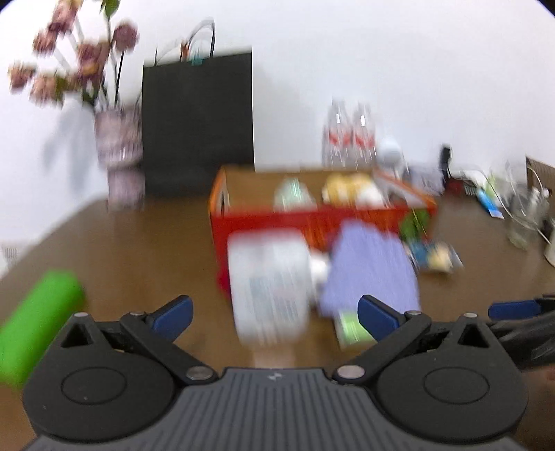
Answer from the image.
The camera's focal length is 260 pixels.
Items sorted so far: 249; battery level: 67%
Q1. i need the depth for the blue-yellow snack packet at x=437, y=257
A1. 295 millimeters

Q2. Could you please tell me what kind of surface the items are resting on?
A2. The items are resting on a brown tabletop.

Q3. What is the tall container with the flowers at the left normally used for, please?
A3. Holding flowers

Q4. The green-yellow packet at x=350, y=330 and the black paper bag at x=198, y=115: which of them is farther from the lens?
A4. the black paper bag

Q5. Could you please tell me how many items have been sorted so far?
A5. 249 items

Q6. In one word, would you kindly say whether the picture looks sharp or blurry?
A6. Blurry

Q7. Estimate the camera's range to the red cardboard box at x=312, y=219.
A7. 315 millimeters

